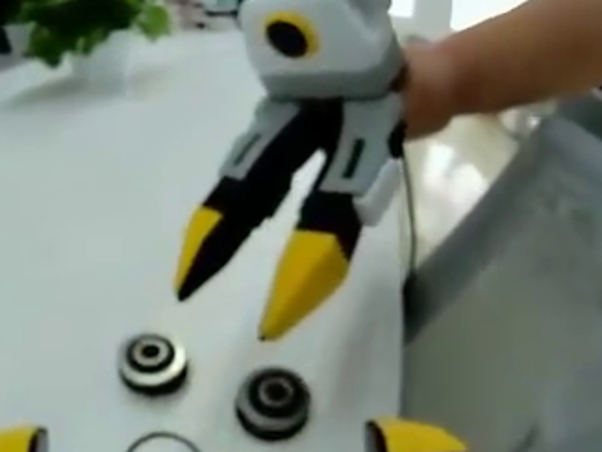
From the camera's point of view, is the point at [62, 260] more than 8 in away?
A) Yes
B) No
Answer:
A
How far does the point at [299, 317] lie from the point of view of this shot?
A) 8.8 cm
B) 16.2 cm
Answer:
B
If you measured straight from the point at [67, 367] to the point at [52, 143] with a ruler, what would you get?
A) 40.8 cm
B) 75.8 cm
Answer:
A
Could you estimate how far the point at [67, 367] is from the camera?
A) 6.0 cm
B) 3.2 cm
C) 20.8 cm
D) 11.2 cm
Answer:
C
